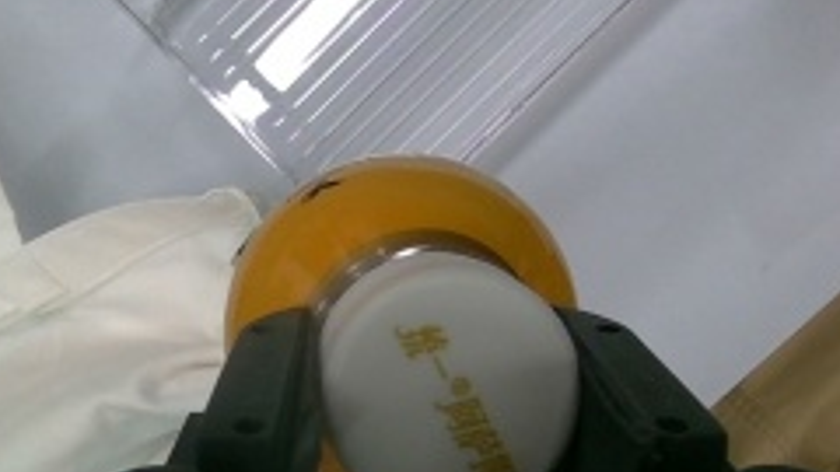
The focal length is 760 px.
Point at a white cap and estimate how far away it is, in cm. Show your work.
Position in the image: (446, 347)
Endpoints: (323, 386), (575, 386)
Span in the image = 575 - 323 = 252 px
Actual span: about 3.0 cm
Distance = focal length * actual span / span in the image = 760 * 3.0 / 252 = 9.0 cm
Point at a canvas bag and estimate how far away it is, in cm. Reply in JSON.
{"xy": [29, 389], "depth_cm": 31.2}
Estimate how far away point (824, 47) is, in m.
0.370
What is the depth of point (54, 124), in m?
0.368
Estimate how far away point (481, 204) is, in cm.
13.1
